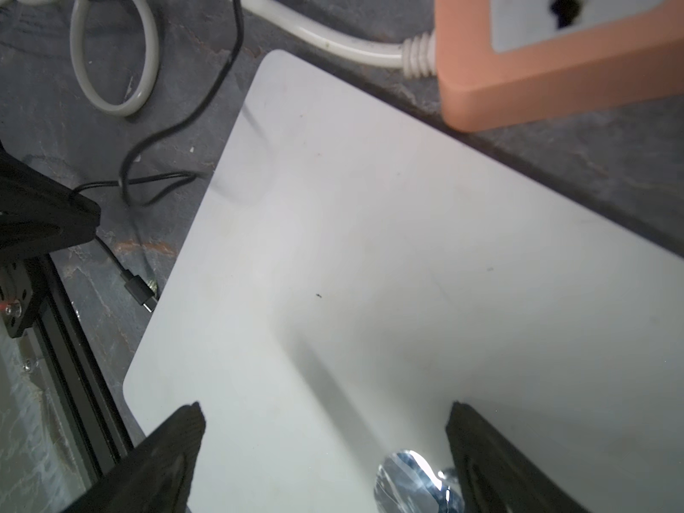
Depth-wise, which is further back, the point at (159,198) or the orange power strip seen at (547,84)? point at (159,198)
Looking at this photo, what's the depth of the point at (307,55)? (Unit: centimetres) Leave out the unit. 13.7
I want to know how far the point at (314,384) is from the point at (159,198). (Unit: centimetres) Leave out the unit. 15.0
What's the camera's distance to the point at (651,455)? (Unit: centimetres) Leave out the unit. 8.2
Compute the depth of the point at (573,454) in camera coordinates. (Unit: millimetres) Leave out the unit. 88
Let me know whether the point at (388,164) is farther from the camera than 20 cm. no
